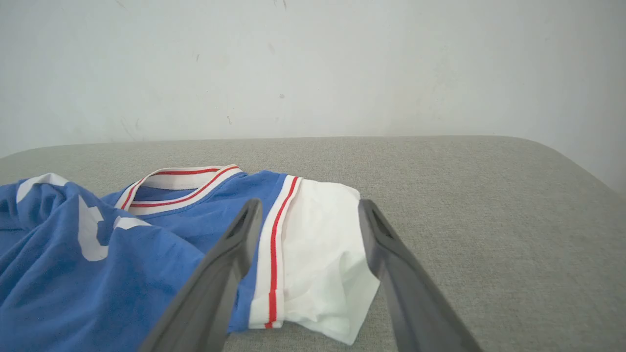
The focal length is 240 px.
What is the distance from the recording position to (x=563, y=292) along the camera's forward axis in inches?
6.60

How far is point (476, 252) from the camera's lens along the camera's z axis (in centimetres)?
20.0

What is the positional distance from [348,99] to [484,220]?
1.106 ft

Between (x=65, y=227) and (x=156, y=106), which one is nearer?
(x=65, y=227)

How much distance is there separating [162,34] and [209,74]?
10.4 centimetres

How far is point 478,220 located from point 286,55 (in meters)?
0.403

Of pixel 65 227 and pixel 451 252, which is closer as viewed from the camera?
pixel 65 227

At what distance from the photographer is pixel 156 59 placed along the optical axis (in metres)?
0.474

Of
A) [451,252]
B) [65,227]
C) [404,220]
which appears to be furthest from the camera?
[404,220]

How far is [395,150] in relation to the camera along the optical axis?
0.364 metres

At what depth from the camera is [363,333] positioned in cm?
15.5

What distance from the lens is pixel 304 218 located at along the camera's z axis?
0.222 meters

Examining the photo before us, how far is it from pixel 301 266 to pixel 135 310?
0.369ft

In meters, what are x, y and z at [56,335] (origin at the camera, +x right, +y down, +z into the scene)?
(-0.139, 0.088, 0.122)

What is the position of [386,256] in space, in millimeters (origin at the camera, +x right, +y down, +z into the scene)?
(25, 27, 78)

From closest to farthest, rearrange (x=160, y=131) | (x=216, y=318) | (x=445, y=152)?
1. (x=216, y=318)
2. (x=445, y=152)
3. (x=160, y=131)

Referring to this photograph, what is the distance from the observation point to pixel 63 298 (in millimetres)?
138

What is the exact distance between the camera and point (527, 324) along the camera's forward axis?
0.152 m

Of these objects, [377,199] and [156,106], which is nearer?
[377,199]

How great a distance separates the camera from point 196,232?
0.703ft

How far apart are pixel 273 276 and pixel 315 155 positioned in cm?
20.4

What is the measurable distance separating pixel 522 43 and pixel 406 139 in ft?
0.860

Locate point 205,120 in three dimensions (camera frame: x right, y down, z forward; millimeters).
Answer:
(-238, -123, 544)
